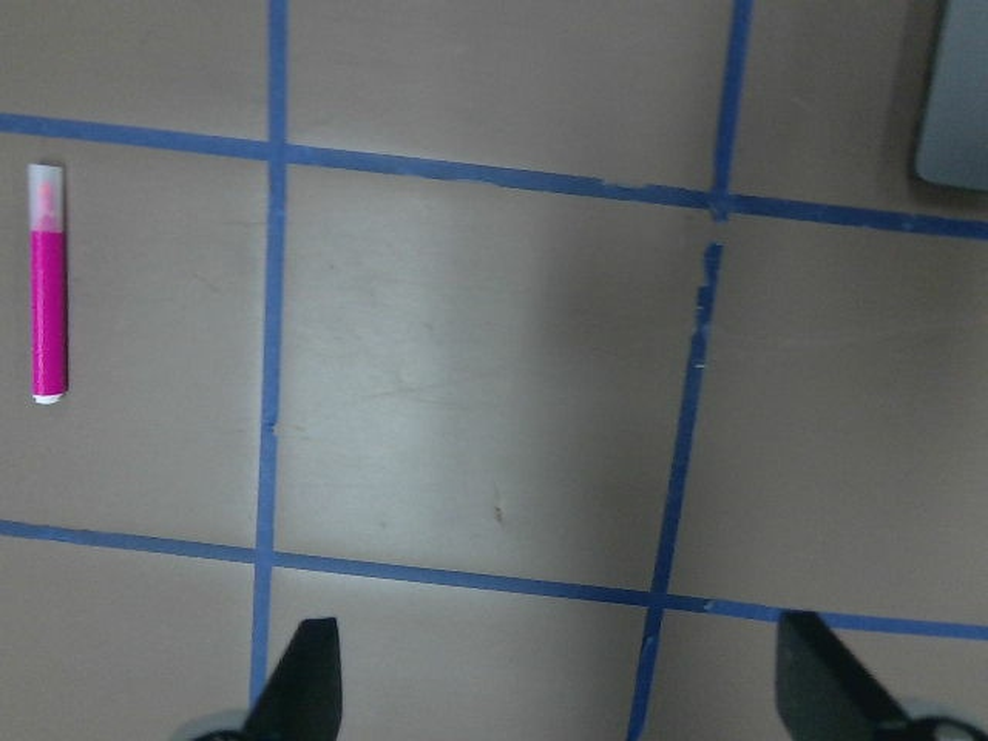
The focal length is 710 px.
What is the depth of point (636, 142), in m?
0.369
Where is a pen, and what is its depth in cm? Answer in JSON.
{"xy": [47, 281], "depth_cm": 37.9}
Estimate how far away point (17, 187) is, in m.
0.373
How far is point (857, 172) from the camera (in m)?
0.373
